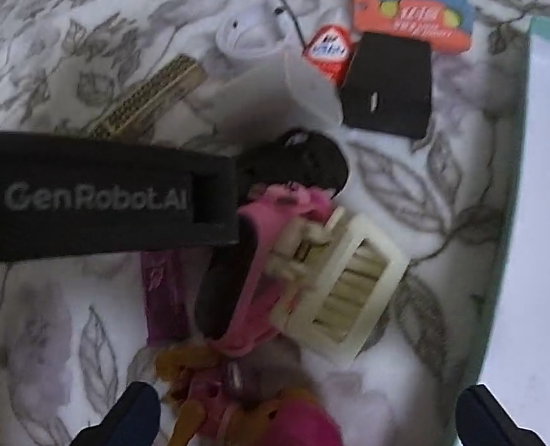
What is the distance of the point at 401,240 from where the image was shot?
6.62 inches

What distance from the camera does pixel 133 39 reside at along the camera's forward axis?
270mm

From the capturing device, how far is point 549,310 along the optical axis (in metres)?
0.139

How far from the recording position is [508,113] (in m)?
0.184

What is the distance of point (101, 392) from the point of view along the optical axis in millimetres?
165

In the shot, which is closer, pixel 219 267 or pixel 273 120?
pixel 219 267

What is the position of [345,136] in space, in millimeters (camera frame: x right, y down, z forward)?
(35, -44, 195)

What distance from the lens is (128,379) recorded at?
165 millimetres

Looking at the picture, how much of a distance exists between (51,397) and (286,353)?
0.416 ft

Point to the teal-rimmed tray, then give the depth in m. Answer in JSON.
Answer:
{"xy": [505, 232], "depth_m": 0.140}

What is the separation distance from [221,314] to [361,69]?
0.421ft

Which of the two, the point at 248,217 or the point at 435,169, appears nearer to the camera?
the point at 248,217

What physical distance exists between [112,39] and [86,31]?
45mm

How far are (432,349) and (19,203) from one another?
150 millimetres

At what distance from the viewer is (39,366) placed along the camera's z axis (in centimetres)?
17.7

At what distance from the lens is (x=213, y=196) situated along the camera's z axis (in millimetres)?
89

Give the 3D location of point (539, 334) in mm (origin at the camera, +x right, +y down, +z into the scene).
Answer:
(112, 44, 136)
